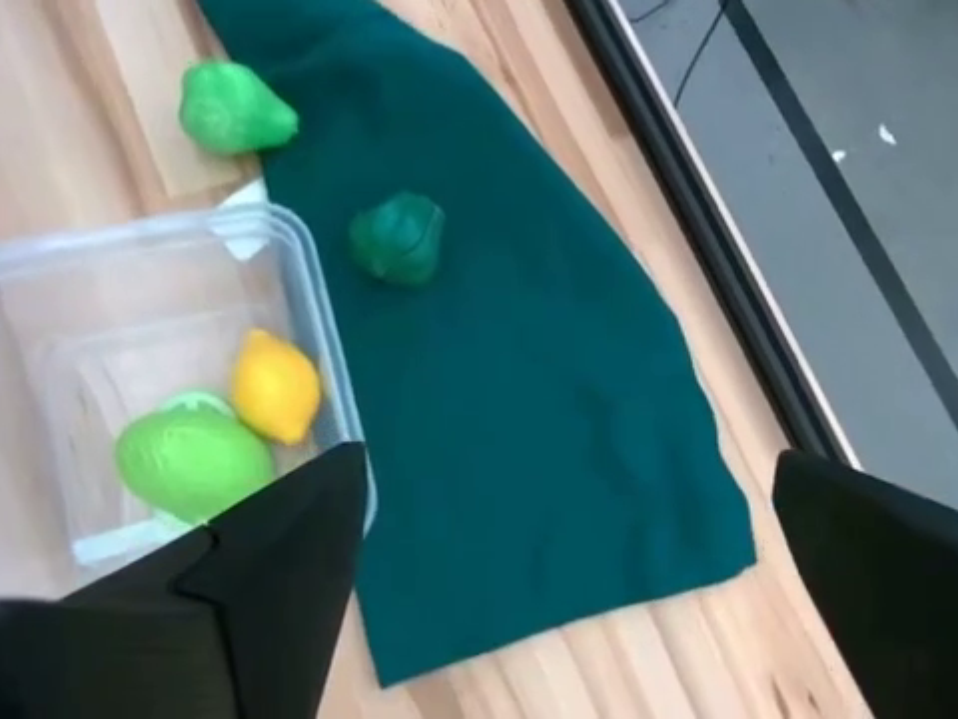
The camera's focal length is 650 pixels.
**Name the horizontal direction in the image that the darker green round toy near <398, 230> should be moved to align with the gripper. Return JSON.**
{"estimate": "right"}

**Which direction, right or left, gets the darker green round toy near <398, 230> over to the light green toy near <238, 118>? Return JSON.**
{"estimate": "left"}

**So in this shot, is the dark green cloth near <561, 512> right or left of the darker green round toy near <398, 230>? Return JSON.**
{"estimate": "right"}

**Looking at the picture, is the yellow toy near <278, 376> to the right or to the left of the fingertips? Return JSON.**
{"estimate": "left"}

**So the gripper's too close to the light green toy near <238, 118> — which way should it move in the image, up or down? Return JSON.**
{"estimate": "down"}

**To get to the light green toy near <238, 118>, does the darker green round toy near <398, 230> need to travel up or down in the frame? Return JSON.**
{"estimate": "up"}

